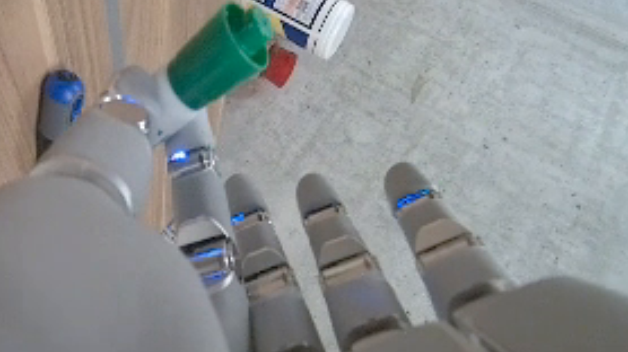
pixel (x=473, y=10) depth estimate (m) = 1.578
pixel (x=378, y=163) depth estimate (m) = 1.200
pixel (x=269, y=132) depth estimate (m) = 1.173
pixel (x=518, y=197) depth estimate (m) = 1.249
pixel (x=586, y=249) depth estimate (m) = 1.215
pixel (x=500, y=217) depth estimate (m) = 1.204
